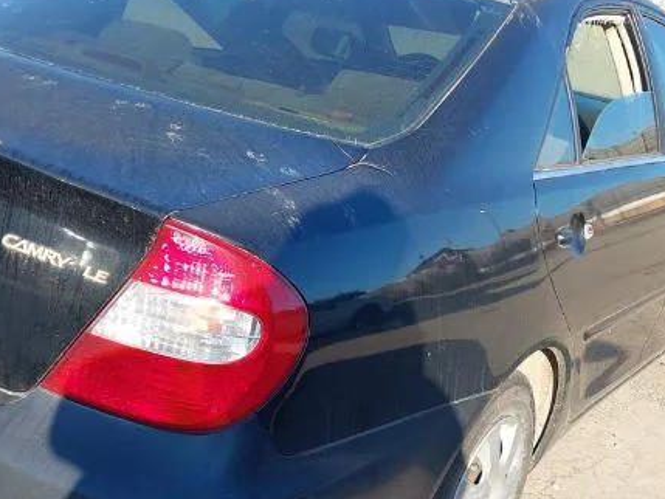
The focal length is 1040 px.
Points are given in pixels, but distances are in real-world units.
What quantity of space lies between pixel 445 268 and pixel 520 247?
347 millimetres

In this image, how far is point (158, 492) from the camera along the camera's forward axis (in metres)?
1.69

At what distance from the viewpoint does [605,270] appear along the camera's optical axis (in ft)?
9.59

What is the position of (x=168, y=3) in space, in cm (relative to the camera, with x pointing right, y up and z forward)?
(-45, 67, 278)

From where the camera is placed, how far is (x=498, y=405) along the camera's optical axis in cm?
245

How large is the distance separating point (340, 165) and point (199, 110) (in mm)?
346

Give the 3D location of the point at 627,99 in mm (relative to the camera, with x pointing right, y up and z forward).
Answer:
(879, 450, 3202)

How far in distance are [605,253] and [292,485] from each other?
1.41 meters

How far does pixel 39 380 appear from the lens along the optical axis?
1808 mm

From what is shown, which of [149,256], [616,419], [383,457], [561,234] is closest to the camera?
[149,256]

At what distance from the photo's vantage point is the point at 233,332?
1714 mm

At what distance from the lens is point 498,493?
2.72 meters

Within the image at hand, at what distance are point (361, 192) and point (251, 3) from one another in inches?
38.7

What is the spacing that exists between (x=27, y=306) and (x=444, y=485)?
3.35 ft

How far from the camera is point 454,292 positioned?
7.07ft

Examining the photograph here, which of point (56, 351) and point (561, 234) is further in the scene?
point (561, 234)

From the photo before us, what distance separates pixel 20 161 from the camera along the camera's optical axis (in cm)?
179

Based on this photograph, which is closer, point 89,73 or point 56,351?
point 56,351

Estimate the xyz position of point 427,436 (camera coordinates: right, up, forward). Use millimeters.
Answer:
(190, -379, 2153)

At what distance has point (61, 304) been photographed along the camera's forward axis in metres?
1.78

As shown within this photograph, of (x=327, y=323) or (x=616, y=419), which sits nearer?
(x=327, y=323)

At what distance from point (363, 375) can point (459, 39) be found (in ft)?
3.32

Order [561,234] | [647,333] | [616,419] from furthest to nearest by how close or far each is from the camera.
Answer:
[616,419] > [647,333] > [561,234]
